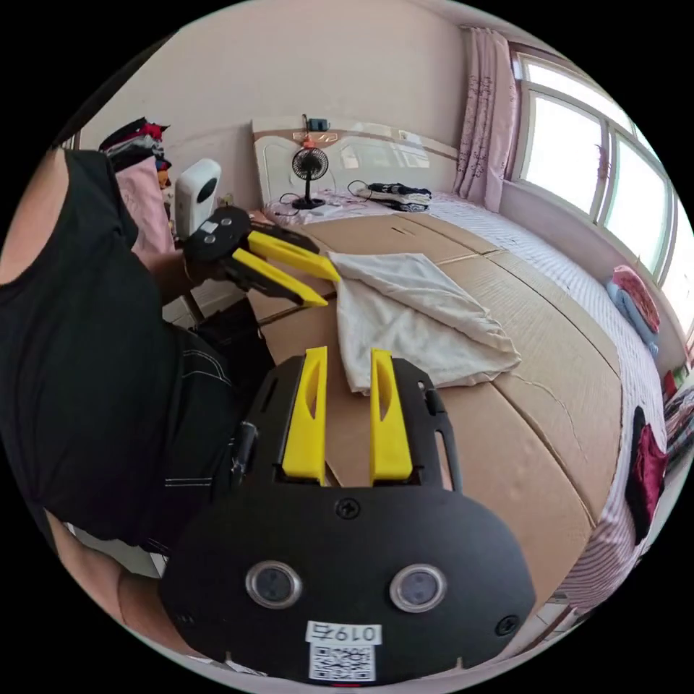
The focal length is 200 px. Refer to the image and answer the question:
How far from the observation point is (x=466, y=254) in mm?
625

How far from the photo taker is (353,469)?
21.6cm

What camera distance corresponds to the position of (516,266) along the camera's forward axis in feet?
2.026

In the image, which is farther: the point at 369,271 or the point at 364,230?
the point at 364,230

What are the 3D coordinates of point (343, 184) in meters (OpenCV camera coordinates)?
(-0.053, -1.304, 1.252)

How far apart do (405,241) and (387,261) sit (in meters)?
0.248

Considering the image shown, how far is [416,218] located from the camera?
2.918ft

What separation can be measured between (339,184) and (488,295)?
1452mm

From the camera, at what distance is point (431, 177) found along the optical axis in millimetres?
1587

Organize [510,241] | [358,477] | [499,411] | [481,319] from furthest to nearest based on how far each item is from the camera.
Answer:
[510,241]
[481,319]
[499,411]
[358,477]

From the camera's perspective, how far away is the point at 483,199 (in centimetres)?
173.3

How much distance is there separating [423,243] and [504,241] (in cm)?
81.3

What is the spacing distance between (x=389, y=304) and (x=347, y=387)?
0.182 meters

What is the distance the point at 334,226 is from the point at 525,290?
0.749m

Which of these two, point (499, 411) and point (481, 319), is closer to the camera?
point (499, 411)

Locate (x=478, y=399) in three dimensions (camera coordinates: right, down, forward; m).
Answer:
(0.196, 0.067, 0.271)

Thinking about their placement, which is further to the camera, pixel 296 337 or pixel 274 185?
pixel 274 185

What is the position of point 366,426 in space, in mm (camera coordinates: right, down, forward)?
(21, 91, 249)

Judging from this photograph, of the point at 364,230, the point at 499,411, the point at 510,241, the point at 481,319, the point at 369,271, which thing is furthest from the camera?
the point at 510,241

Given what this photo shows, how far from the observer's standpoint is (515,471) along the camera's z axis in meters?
0.199

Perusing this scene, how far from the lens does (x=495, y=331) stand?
0.312 m

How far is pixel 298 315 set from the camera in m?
0.378

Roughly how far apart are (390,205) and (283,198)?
0.732 m
